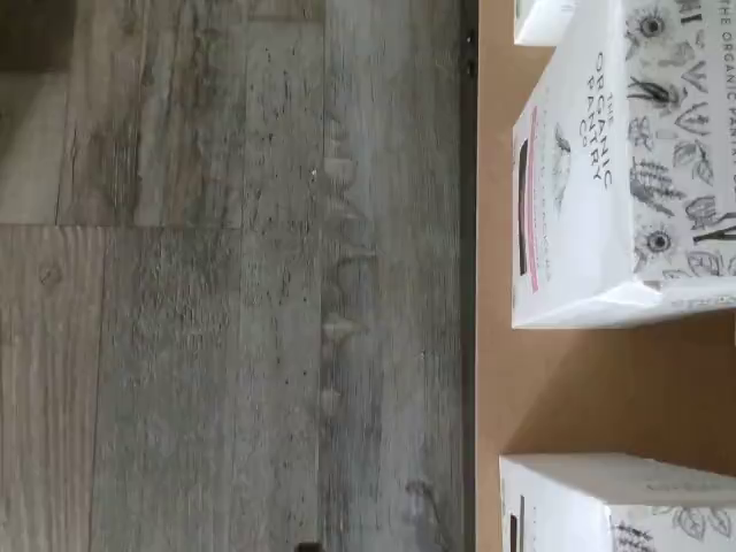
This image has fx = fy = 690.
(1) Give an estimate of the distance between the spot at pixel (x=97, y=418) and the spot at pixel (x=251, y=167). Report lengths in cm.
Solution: 19.2
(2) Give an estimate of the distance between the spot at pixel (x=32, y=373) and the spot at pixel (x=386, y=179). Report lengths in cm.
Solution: 26.4
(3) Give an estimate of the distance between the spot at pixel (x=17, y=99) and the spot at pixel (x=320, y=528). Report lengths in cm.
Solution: 35.1
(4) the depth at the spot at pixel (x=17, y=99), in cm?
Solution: 47.5
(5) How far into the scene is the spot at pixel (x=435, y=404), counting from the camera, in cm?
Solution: 45.4
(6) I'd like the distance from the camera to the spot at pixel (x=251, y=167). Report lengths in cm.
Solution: 47.2
